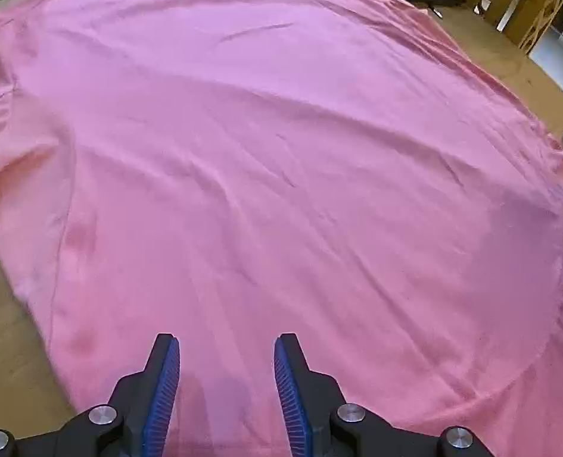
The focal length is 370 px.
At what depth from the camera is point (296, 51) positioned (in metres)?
0.24

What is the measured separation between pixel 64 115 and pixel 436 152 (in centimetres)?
22.4

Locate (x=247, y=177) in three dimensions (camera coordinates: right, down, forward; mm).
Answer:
(-16, -24, 172)

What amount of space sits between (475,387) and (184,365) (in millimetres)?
135

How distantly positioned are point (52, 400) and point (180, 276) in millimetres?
71

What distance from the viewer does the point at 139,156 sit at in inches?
6.33

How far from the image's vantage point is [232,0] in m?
0.26

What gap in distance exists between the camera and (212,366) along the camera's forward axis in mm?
127

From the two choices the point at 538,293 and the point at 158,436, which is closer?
the point at 158,436

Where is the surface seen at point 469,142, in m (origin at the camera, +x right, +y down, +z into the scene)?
(0.142, -0.064, 0.244)

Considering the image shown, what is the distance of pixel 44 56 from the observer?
184 mm

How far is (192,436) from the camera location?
11.3 cm

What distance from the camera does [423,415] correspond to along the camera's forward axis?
0.13 metres

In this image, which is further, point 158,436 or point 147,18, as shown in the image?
point 147,18

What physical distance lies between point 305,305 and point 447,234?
0.10 m

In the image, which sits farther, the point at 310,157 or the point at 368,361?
the point at 310,157

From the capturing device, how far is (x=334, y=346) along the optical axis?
5.63 inches

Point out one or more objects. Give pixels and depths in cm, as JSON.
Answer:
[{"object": "pink T-shirt", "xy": [263, 155], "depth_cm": 18.2}]
